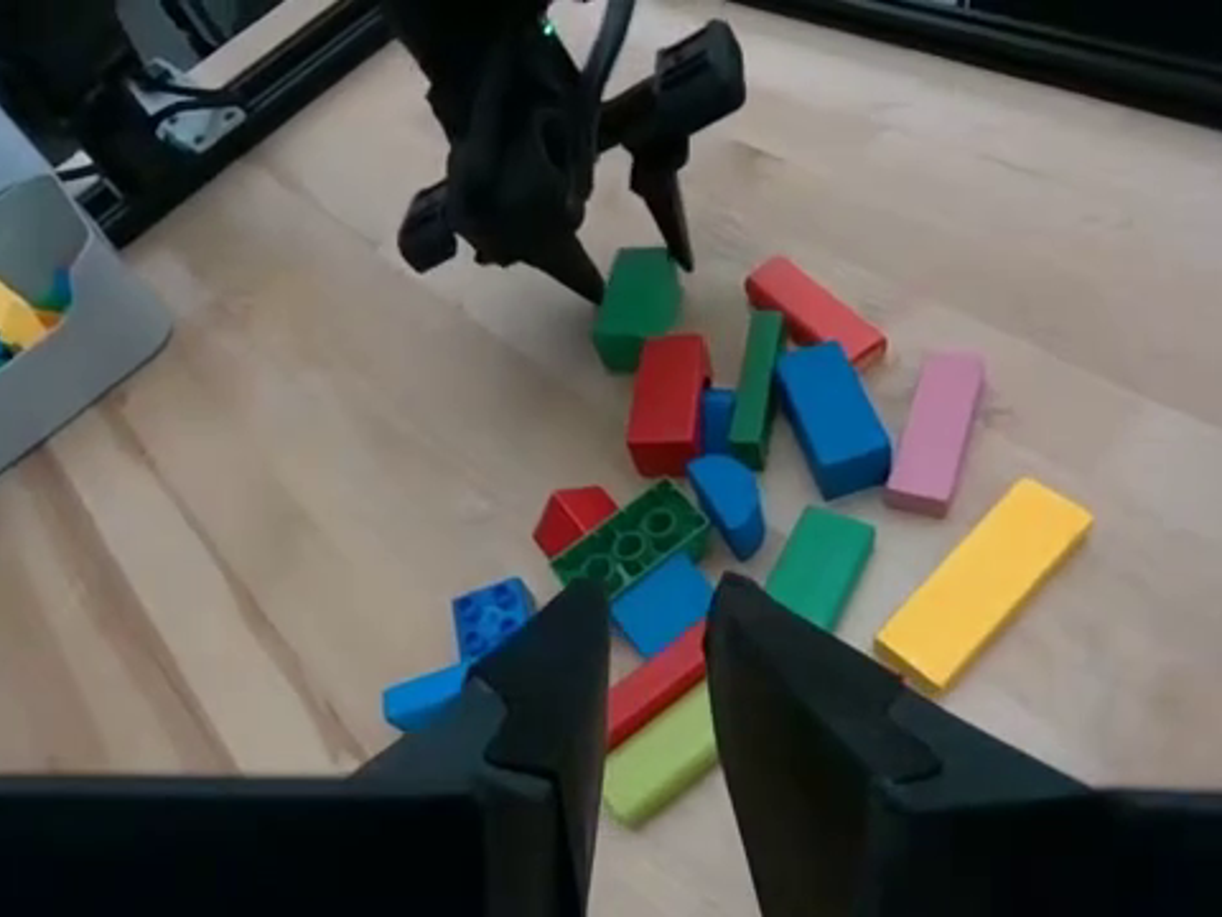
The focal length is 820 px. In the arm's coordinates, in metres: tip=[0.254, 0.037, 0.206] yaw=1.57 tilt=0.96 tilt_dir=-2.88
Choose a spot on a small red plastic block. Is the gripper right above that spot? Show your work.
Small red plastic block: at (675, 368)
Going straight down, the gripper lands at: (834, 827)
Error right in the picture ≈ -0.040 m
Error up in the picture ≈ 0.193 m
Picture right, in the arm's axes = (cos(yaw), sin(yaw)) = (cos(1.57), sin(1.57)) = (0.001, 1.000)
Picture up, in the arm's axes = (-sin(yaw), cos(yaw)) = (-1.000, 0.001)
Move = error right × picture right + error up × picture up = -0.040 × (0.001, 1.000) + 0.193 × (-1.000, 0.001) = (-0.193, -0.040) m
Target = tip + move = (0.254, 0.037) + (-0.193, -0.040) = (0.061, -0.003) m
Distance to move = √((-0.193)² + (-0.040)²) = 0.197 m
Lined up (within 0.02 m)? 0.197 ≥ 0.02, so no
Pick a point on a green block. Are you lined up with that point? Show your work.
Green block: at (823, 559)
Going straight down, the gripper lands at: (834, 827)
Error right in the picture ≈ 0.011 m
Error up in the picture ≈ 0.097 m
Picture right, in the arm's axes = (cos(yaw), sin(yaw)) = (cos(1.57), sin(1.57)) = (0.001, 1.000)
Picture up, in the arm's axes = (-sin(yaw), cos(yaw)) = (-1.000, 0.001)
Move = error right × picture right + error up × picture up = 0.011 × (0.001, 1.000) + 0.097 × (-1.000, 0.001) = (-0.097, 0.011) m
Target = tip + move = (0.254, 0.037) + (-0.097, 0.011) = (0.157, 0.048) m
Distance to move = √((-0.097)² + 0.011²) = 0.098 m
Lined up (within 0.02 m)? 0.098 ≥ 0.02, so no
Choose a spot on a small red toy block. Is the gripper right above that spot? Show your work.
Small red toy block: at (579, 508)
Going straight down, the gripper lands at: (834, 827)
Error right in the picture ≈ -0.089 m
Error up in the picture ≈ 0.133 m
Picture right, in the arm's axes = (cos(yaw), sin(yaw)) = (cos(1.57), sin(1.57)) = (0.001, 1.000)
Picture up, in the arm's axes = (-sin(yaw), cos(yaw)) = (-1.000, 0.001)
Move = error right × picture right + error up × picture up = -0.089 × (0.001, 1.000) + 0.133 × (-1.000, 0.001) = (-0.133, -0.089) m
Target = tip + move = (0.254, 0.037) + (-0.133, -0.089) = (0.121, -0.052) m
Distance to move = √((-0.133)² + (-0.089)²) = 0.160 m
Lined up (within 0.02 m)? 0.160 ≥ 0.02, so no
